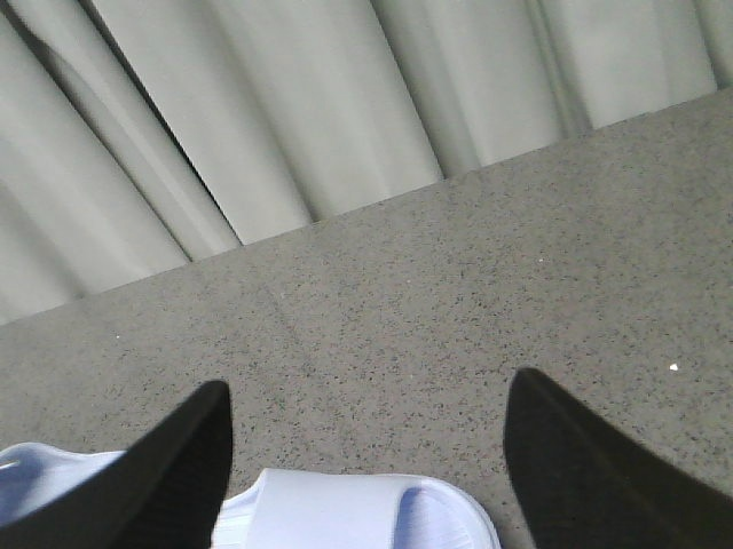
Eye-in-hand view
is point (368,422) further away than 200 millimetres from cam Yes
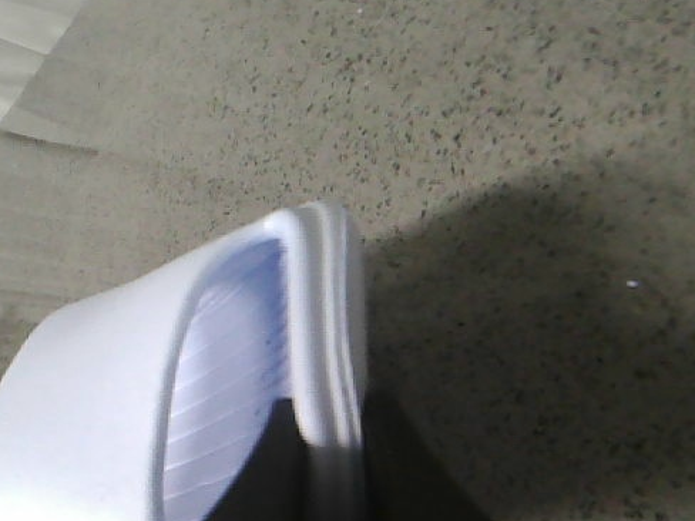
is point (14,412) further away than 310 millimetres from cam No
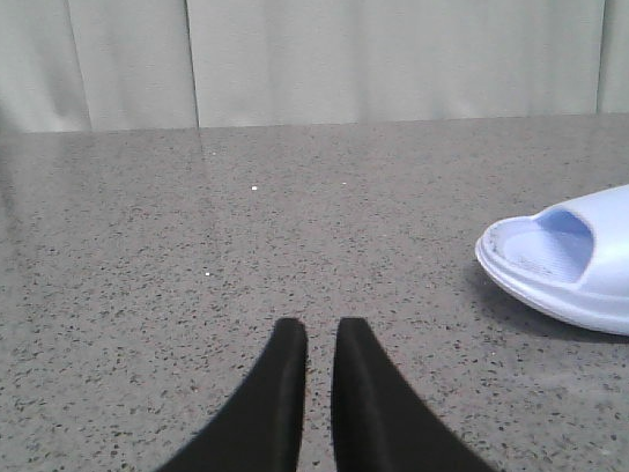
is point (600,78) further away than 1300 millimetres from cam No
